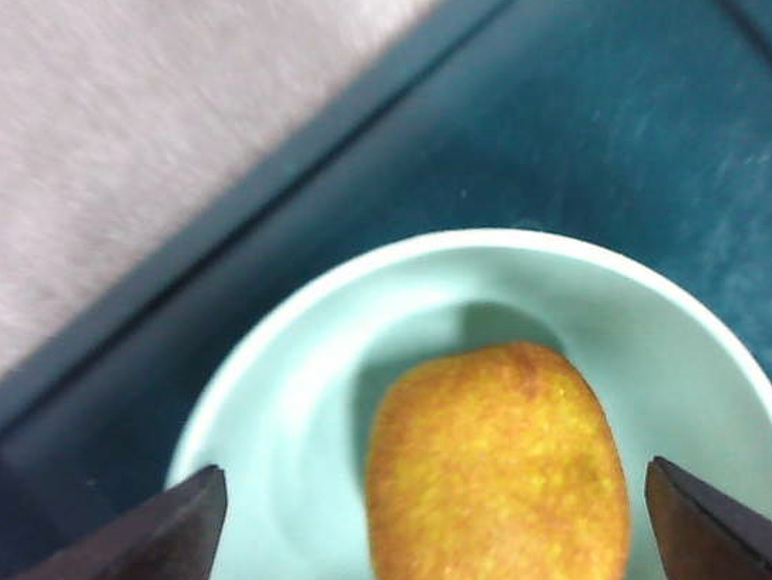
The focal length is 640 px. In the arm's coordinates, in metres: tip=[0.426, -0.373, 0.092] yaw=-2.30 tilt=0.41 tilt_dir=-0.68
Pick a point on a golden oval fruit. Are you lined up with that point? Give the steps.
Golden oval fruit: at (497, 500)
Where the gripper would land: (445, 472)
Offset right in the image ~ 0.010 m
Offset up in the image ~ -0.006 m
Image right, in the arm's axes = (cos(yaw), sin(yaw)) = (cos(-2.30), sin(-2.30)) = (-0.666, -0.746)
Image up, in the arm's axes = (-sin(yaw), cos(yaw)) = (0.746, -0.666)
Move = offset right * image right + offset up * image up = 0.010 * (-0.666, -0.746) + (-0.006) * (0.746, -0.666) = (-0.011, -0.003) m
Target = tip + move = (0.426, -0.373) + (-0.011, -0.003) = (0.415, -0.376) m
Distance to move = sqrt((-0.011)**2 + (-0.003)**2) = 0.011 m
Lined up (within 0.02 m)? 0.011 < 0.02, so yes
